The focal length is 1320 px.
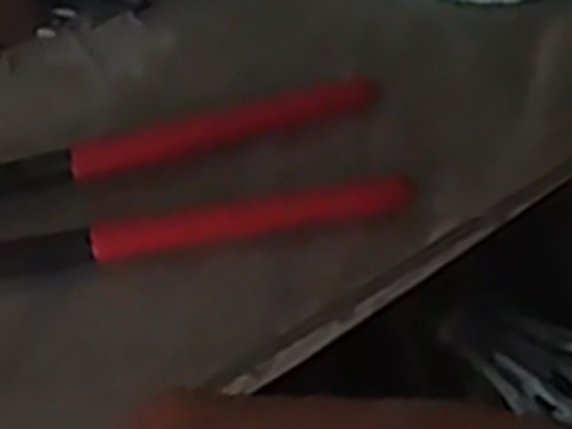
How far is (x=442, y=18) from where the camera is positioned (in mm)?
473

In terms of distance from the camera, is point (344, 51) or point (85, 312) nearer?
point (85, 312)

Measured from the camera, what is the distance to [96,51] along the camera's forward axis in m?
0.46

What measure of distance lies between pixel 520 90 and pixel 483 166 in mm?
40

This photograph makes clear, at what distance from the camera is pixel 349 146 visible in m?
0.43

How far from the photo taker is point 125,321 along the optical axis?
1.293 ft

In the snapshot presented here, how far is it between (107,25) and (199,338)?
0.14 metres

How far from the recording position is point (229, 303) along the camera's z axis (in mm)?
397

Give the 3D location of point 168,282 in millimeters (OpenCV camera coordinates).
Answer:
(-36, 20, 401)

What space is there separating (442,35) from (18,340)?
7.26 inches

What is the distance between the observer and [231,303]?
0.40 meters

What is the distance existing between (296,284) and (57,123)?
0.11 metres

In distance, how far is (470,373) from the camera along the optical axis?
124.2cm

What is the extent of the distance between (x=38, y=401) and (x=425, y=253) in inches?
5.08

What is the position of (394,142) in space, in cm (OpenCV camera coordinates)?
(3.6, -2.4, 43.4)

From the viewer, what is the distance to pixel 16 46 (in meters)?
0.46

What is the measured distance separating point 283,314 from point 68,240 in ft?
0.23

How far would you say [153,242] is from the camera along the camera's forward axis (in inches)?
16.01

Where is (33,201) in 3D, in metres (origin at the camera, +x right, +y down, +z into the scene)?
(-0.079, -0.004, 0.411)
